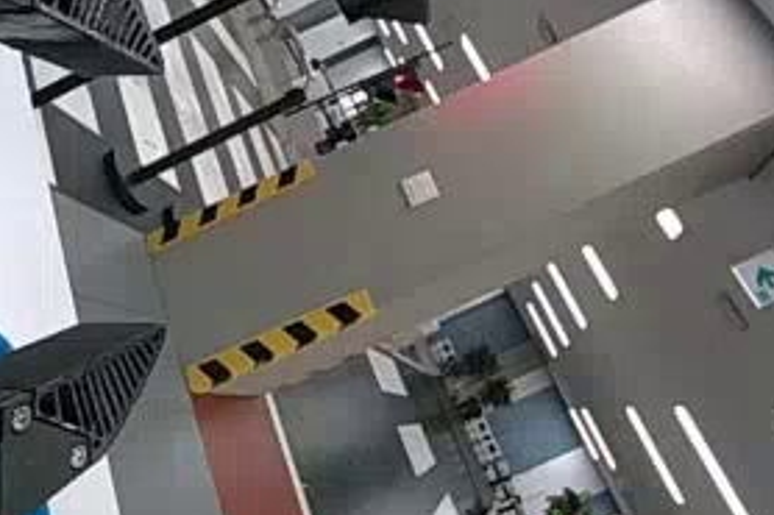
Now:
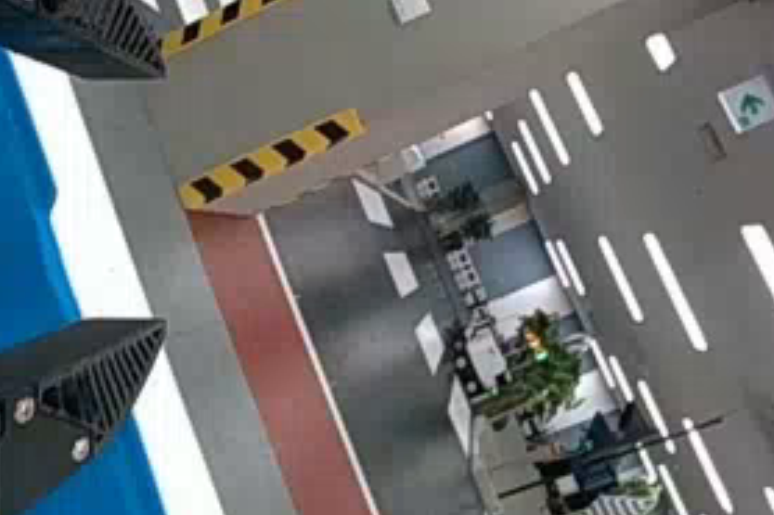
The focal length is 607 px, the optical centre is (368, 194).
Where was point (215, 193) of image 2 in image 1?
[223, 376]
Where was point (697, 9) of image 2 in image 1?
[700, 187]
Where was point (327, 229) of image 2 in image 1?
[338, 406]
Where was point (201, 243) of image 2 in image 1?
[205, 429]
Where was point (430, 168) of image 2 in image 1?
[444, 330]
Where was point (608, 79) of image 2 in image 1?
[619, 247]
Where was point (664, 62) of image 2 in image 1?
[673, 232]
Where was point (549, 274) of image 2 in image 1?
[577, 445]
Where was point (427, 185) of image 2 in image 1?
[442, 347]
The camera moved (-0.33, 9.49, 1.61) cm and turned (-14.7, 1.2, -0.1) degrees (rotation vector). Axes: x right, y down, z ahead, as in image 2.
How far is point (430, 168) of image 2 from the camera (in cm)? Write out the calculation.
Same point in image 1: (444, 330)
Lens distortion: small
Corrected for the turn = (444, 330) rotated by (14.7, -1.2, 0.1) degrees = (429, 172)
Disparity in y = 172 - 168 = 4 px, too small to triangulate
Depth by eye ≈ 1037.2 cm
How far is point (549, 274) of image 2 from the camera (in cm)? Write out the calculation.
Same point in image 1: (577, 445)
Lens distortion: small
Corrected for the turn = (577, 445) rotated by (14.7, -1.2, 0.1) degrees = (549, 276)
Disparity in y = 276 - 274 = 2 px, too small to triangulate
Depth by eye ≈ 1100.8 cm
